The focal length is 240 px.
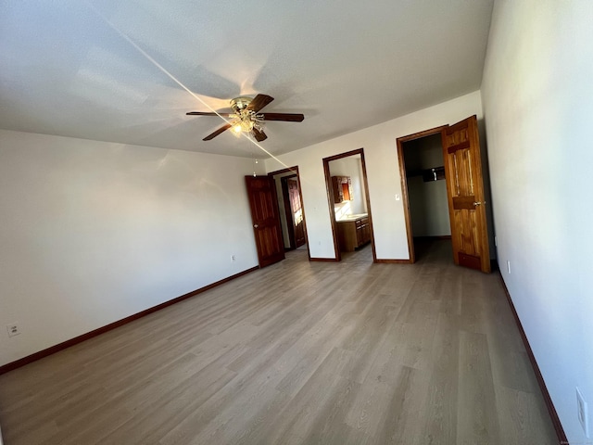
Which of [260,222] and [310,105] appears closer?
[310,105]

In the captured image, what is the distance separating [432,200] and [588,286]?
5664 mm

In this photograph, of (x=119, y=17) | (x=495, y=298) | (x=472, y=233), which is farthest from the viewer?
(x=472, y=233)

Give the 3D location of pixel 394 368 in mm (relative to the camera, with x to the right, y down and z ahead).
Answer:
(695, 1037, 1719)

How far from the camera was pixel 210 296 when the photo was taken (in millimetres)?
3936

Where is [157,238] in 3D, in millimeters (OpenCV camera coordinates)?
(-2148, 251, 3750)

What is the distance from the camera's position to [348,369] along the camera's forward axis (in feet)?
5.83

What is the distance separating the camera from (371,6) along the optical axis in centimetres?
156

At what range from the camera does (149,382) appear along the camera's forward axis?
1977 mm

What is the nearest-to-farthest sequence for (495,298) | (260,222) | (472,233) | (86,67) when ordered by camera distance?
(86,67) → (495,298) → (472,233) → (260,222)

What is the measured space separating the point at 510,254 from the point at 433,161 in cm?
413

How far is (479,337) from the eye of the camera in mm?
1908

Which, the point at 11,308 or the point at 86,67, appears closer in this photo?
the point at 86,67

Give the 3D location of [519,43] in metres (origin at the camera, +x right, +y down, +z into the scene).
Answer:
(1.13, -0.91, 1.22)

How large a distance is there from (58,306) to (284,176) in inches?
210

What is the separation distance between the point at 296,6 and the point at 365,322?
2595 millimetres

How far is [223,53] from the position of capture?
5.98ft

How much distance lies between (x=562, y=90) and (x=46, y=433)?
327 cm

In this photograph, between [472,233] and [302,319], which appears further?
[472,233]

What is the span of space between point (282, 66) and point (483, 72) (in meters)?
2.36

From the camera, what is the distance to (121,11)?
1378mm

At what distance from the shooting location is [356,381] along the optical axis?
165 cm

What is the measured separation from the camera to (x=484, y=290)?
8.89ft
